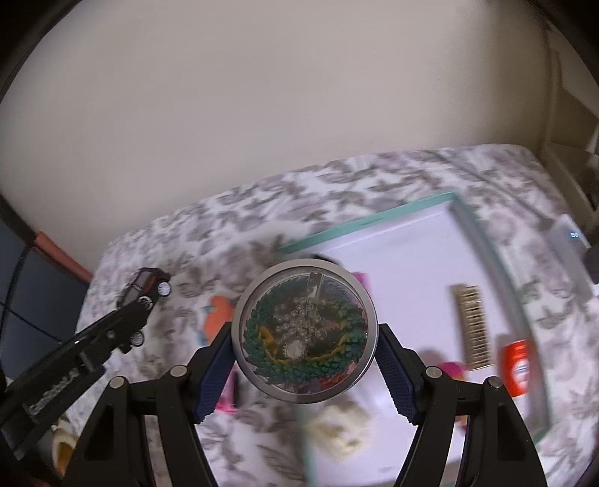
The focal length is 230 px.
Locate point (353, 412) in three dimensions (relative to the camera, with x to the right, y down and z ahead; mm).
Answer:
(43, 127, 165)

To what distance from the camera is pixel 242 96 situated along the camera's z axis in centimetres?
29.2

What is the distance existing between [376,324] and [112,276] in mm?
716

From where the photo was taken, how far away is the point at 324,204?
32.3 cm

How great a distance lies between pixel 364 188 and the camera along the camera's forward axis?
1.029 ft

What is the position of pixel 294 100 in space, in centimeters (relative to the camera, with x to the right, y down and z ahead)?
(-1.4, -25.5, 29.6)

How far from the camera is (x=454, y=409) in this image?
0.050 m

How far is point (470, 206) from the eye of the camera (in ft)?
0.775

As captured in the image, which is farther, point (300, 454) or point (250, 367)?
point (300, 454)

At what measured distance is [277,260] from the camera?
0.301 metres

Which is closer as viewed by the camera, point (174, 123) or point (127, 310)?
point (127, 310)

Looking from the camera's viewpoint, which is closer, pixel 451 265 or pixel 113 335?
pixel 113 335

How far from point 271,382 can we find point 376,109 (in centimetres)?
37.9

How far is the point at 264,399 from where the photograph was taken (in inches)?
8.45

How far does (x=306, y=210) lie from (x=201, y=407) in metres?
0.296

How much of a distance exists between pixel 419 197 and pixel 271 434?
33.5 cm

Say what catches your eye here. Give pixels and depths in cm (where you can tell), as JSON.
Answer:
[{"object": "wooden comb", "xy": [472, 329], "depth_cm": 16.1}, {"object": "orange card", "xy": [217, 311], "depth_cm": 27.0}, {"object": "small red box", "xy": [516, 365]}, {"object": "teal-rimmed tray", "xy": [374, 217], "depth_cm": 24.9}, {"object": "round clear-lidded tin", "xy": [304, 329]}]

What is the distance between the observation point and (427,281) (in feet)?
0.708
